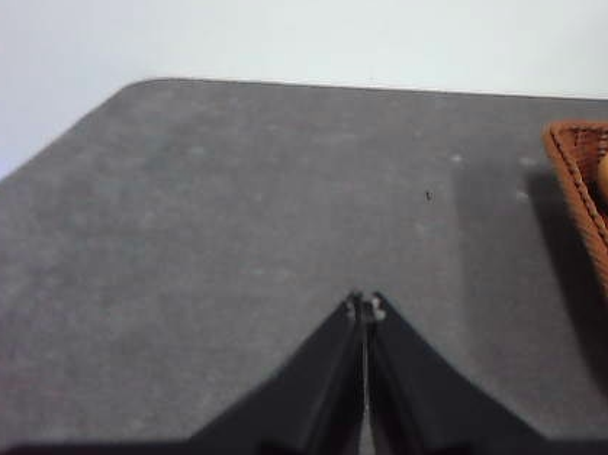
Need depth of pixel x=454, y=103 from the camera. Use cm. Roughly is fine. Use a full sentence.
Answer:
Measured from the camera, pixel x=454, y=103 is 72 centimetres away.
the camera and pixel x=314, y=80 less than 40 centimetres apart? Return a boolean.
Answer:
false
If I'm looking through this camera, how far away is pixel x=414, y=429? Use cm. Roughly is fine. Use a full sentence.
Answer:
The camera is separated from pixel x=414, y=429 by 8 centimetres.
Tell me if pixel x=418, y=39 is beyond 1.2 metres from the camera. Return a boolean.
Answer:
false
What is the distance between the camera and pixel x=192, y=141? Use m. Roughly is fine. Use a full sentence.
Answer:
Pixel x=192, y=141 appears at a camera distance of 0.62 metres.
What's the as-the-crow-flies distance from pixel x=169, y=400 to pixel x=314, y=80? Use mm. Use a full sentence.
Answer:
A straight line from pixel x=169, y=400 to pixel x=314, y=80 would be 505 millimetres long.
